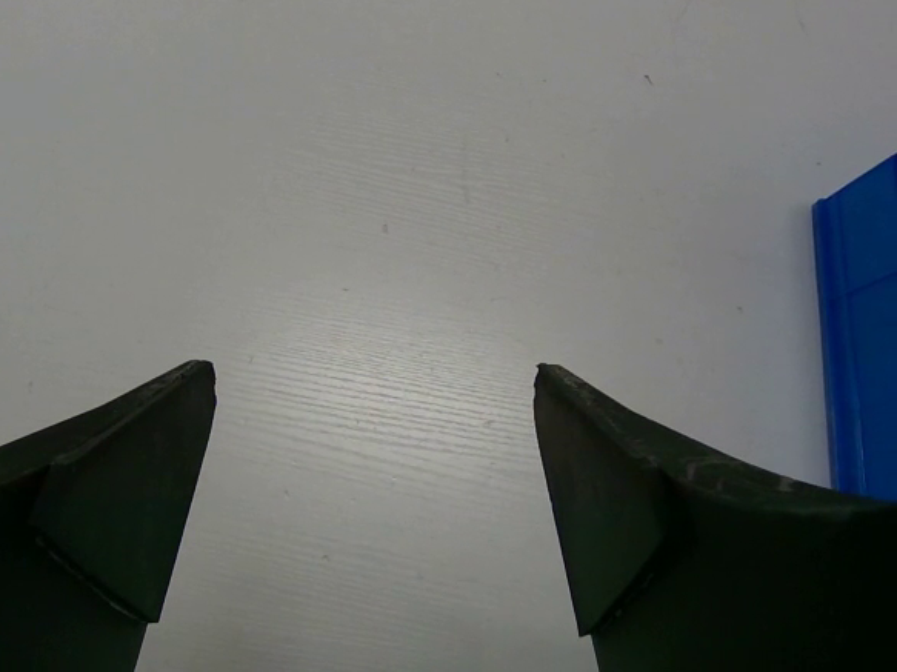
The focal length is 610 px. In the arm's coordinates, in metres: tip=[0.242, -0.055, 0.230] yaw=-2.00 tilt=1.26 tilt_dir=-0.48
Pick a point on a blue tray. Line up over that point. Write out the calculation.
Blue tray: at (857, 217)
Where the gripper would land: (325, 472)
Offset right in the picture ≈ 0.352 m
Offset up in the picture ≈ 0.169 m
Picture right, in the arm's axes = (cos(yaw), sin(yaw)) = (cos(-2.00), sin(-2.00)) = (-0.416, -0.909)
Picture up, in the arm's axes = (-sin(yaw), cos(yaw)) = (0.909, -0.416)
Move = offset right × picture right + offset up × picture up = 0.352 × (-0.416, -0.909) + 0.169 × (0.909, -0.416) = (0.007, -0.390) m
New position = tip + move = (0.242, -0.055) + (0.007, -0.390) = (0.249, -0.445) m
Distance to move = √(0.007² + (-0.390)²) = 0.390 m
Lined up already (within 0.02 m)? 0.390 ≥ 0.02, so no
